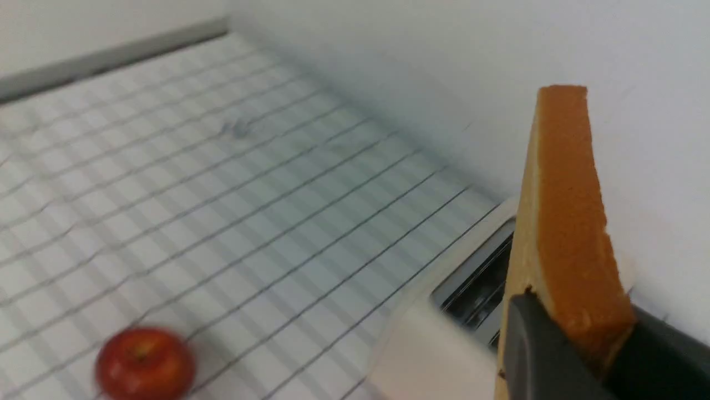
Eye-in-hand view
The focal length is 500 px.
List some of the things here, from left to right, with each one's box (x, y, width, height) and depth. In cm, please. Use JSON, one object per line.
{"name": "red tomato", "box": [95, 327, 101, 73], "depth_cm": 40.9}
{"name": "white toaster", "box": [368, 198, 150, 202], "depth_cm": 36.0}

